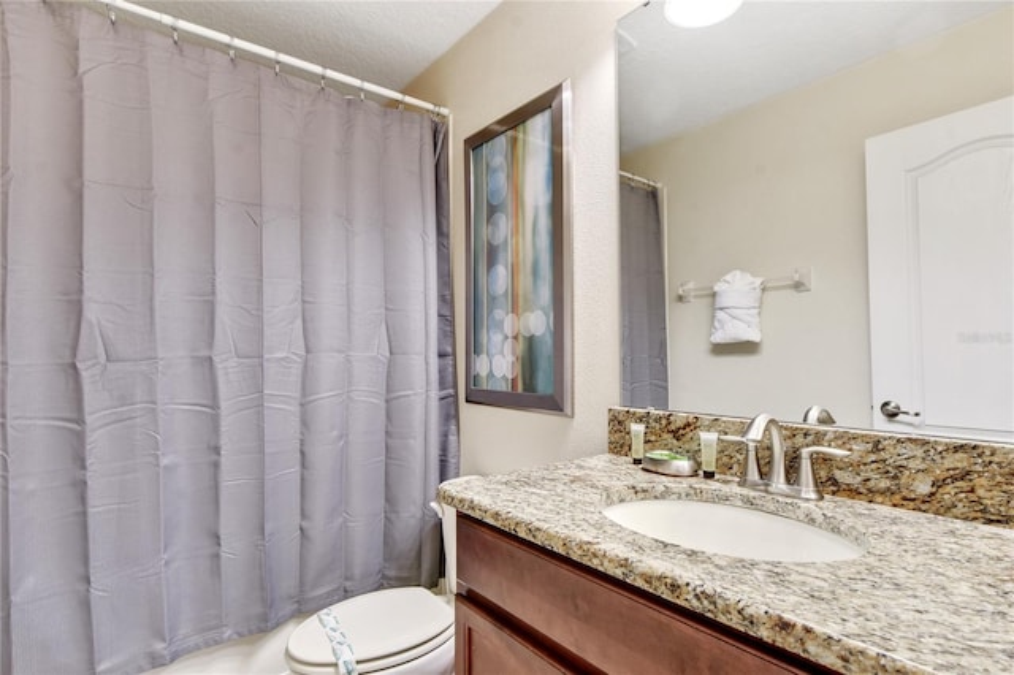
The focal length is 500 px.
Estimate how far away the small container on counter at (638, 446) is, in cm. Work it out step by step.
Opposite edges: (637, 422), (637, 464)
Physical size ~ 10.0 cm
Apparent size = 464 - 422 = 42 px
Distance from the camera = focal length * physical size / apparent size = 500 * 10.0 / 42 = 119.0 cm
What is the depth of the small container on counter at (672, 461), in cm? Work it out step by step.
Opposite edges: (642, 459), (697, 469)
Physical size ~ 12.1 cm
Apparent size = sqrt((697 - 642)**2 + (469 - 459)**2) = 56 px
Distance from the camera = focal length * physical size / apparent size = 500 * 12.1 / 56 = 108.0 cm
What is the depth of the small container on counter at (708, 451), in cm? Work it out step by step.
Opposite edges: (708, 431), (708, 478)
Physical size ~ 9.9 cm
Apparent size = 478 - 431 = 47 px
Distance from the camera = focal length * physical size / apparent size = 500 * 9.9 / 47 = 105.3 cm
